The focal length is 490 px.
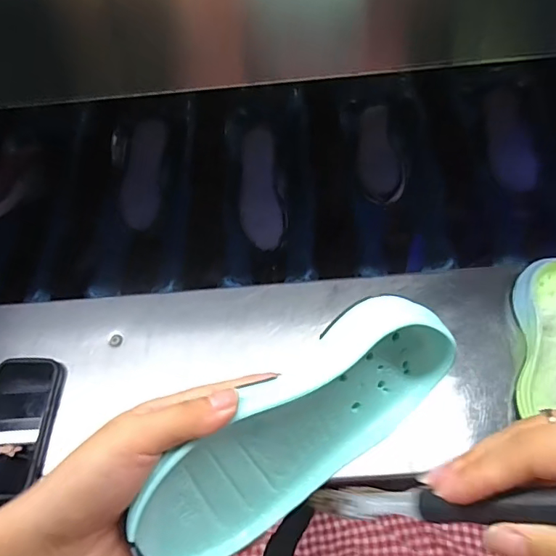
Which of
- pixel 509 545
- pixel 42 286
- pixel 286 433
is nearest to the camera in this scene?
pixel 509 545

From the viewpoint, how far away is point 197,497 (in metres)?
0.255

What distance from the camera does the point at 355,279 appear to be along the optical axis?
613mm

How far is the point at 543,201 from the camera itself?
71.4cm

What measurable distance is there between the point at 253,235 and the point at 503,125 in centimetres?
42.2

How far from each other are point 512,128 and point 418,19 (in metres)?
0.221

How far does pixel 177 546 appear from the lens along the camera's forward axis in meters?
0.250

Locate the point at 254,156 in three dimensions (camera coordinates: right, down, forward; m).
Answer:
(-0.035, -0.179, 0.722)

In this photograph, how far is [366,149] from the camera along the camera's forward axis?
74.7cm

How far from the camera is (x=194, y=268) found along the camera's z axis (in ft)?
2.320

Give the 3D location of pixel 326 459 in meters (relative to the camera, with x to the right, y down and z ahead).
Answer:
(0.028, 0.107, 0.290)

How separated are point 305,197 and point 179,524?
544 mm

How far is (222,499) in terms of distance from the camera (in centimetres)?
26.5

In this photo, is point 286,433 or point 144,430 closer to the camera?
point 144,430

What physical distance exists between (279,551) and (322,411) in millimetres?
237

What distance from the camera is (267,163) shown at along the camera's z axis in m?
0.725

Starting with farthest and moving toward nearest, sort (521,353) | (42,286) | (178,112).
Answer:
(178,112) > (42,286) > (521,353)

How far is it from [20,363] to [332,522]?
41.3 cm

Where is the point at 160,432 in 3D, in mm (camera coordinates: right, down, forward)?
(-54, 71, 225)

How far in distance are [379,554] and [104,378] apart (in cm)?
36.3

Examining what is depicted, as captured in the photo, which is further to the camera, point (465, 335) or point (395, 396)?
point (465, 335)

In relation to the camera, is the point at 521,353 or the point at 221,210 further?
the point at 221,210

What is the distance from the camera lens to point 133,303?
63.9 cm
